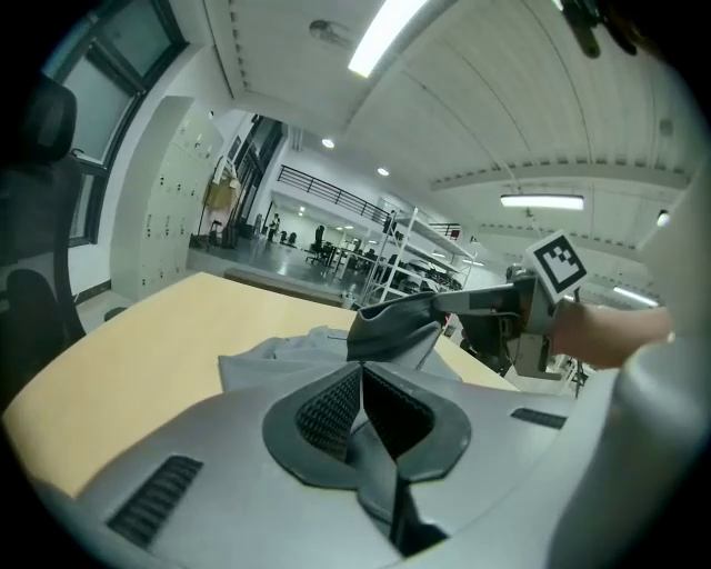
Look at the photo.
The camera is separated from the spot at pixel <426, 180> by 287 cm.
Along the camera's viewing axis, the spot at pixel <419, 289> is 296 cm out.
The camera's distance to the spot at pixel <496, 292> comes out to 16 cm.
For the spot at pixel <417, 312> versus the spot at pixel <396, 155>, closer to the camera is the spot at pixel <417, 312>.
Looking through the camera, the spot at pixel <348, 293> is about 289 cm away.
The distance from the camera to the spot at pixel <441, 190> is 271 cm.
The direct distance between the spot at pixel <419, 289> and the spot at pixel <417, 312> works out to 295 cm.
